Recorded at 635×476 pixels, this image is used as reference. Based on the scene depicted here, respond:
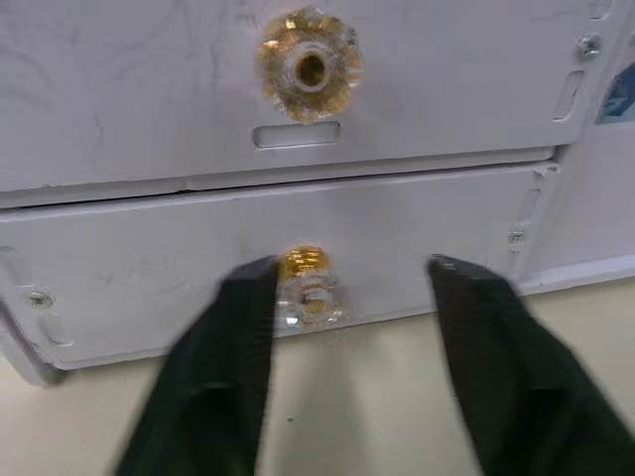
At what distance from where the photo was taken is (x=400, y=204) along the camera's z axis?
0.107 m

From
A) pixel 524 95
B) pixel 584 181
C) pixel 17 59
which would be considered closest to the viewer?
pixel 17 59

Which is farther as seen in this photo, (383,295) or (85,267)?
(383,295)

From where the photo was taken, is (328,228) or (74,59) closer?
(74,59)

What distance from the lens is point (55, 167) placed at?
81mm

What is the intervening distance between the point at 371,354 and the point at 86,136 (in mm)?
101

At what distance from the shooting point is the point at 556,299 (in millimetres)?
146

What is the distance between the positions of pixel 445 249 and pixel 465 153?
0.103ft

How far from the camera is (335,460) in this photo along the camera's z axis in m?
0.101

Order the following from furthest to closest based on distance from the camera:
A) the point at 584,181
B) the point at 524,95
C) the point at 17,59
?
the point at 584,181
the point at 524,95
the point at 17,59

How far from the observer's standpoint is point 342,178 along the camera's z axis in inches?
3.94

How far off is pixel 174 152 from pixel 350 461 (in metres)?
0.088

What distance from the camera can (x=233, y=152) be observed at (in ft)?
0.284

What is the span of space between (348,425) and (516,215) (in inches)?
3.15

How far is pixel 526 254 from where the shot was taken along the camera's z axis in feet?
0.429

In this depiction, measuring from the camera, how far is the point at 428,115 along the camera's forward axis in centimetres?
9.2

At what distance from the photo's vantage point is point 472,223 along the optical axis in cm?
11.6

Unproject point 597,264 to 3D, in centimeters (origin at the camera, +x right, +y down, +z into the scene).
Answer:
(10.3, 1.1, 14.3)

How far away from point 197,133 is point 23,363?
9.2cm

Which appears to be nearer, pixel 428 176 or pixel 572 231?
pixel 428 176

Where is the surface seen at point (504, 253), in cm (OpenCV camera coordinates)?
(6.1, 0.6, 12.8)

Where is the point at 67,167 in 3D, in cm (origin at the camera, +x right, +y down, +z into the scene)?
(-5.3, -1.4, 8.1)

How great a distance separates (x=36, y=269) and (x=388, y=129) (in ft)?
0.307
